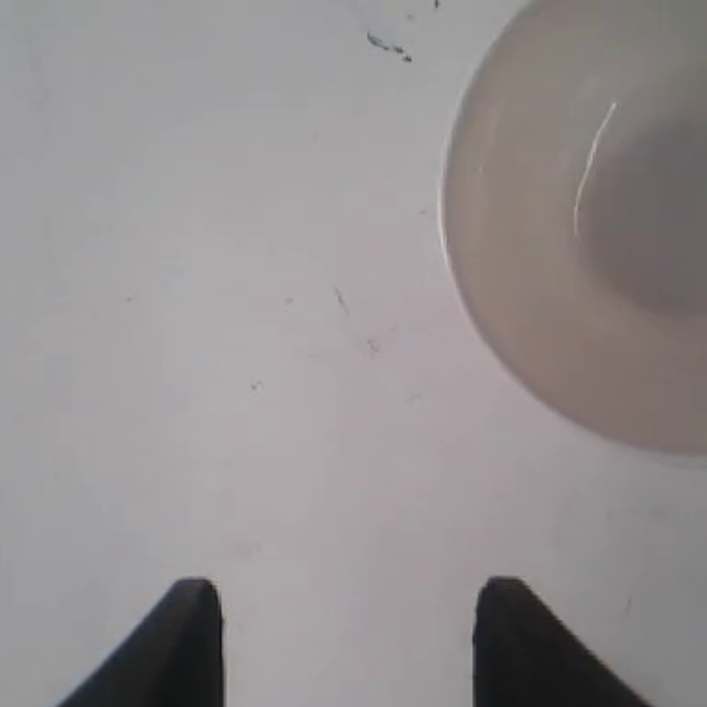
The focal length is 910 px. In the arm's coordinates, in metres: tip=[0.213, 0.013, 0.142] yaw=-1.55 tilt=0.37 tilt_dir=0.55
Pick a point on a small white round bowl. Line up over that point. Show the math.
Small white round bowl: at (689, 222)
Going straight down, the gripper lands at: (431, 497)
Error right in the picture ≈ 0.065 m
Error up in the picture ≈ 0.073 m
Picture right, in the arm's axes = (cos(yaw), sin(yaw)) = (cos(-1.55), sin(-1.55)) = (0.021, -1.000)
Picture up, in the arm's axes = (-sin(yaw), cos(yaw)) = (1.000, 0.021)
Move = error right × picture right + error up × picture up = 0.065 × (0.021, -1.000) + 0.073 × (1.000, 0.021) = (0.074, -0.063) m
New position = tip + move = (0.213, 0.013) + (0.074, -0.063) = (0.287, -0.050) m
Distance to move = √(0.074² + (-0.063)²) = 0.097 m
Already lined up (within 0.02 m)? 0.097 ≥ 0.02, so no
